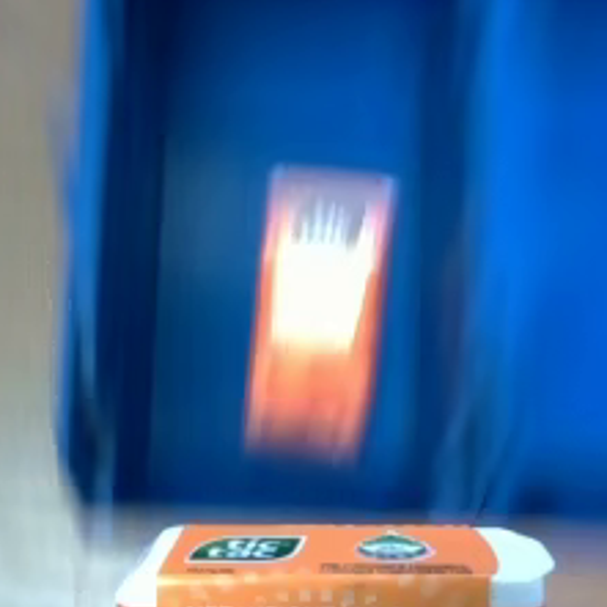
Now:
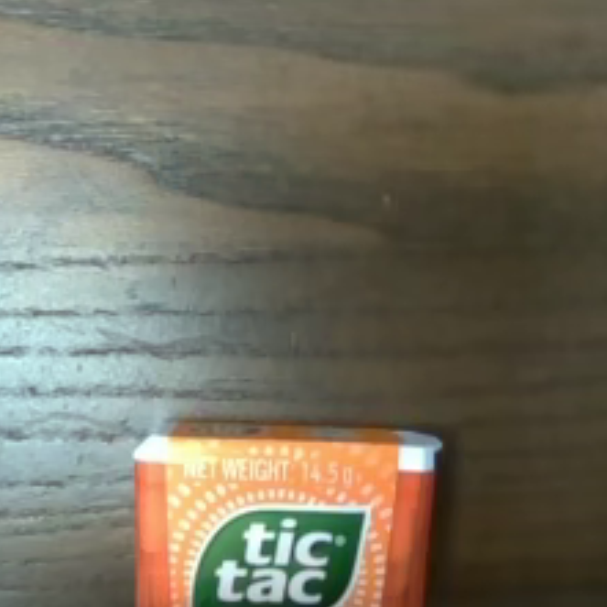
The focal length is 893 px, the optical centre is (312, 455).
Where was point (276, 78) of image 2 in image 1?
out of view
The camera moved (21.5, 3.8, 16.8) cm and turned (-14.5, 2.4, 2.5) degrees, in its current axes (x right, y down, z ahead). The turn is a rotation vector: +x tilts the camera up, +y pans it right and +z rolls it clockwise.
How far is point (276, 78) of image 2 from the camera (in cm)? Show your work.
In image 1: out of view, so can't triangulate
Depth by eye ≈ 11.6 cm
